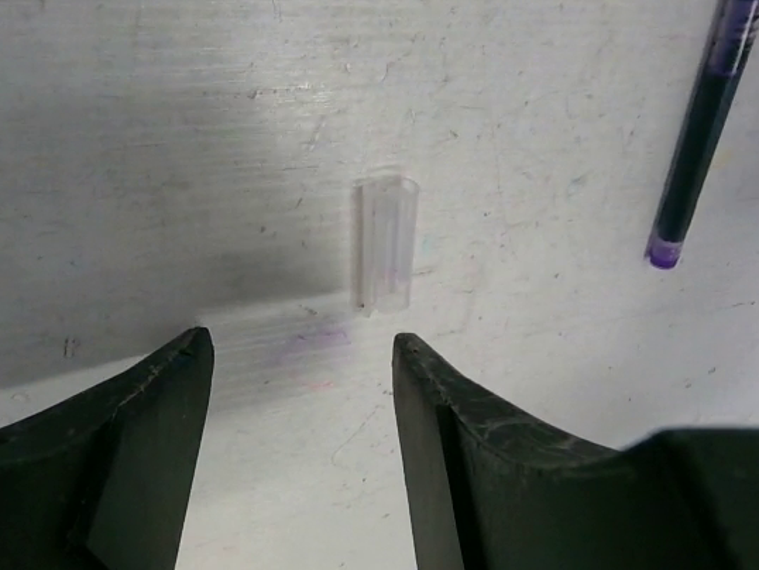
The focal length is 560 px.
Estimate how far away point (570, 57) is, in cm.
14.9
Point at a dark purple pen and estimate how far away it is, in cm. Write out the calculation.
Position in the image: (710, 99)
Endpoints: (692, 94), (729, 106)
Span in pixels = sqrt((729 - 692)**2 + (106 - 94)**2) = 39 px
Actual span ~ 1.1 cm
Distance = focal length * actual span / span in pixels = 560 * 1.1 / 39 = 15.8 cm
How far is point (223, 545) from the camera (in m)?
0.220
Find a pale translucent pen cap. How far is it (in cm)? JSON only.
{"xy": [385, 243], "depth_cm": 16.0}
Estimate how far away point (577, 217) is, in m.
0.188
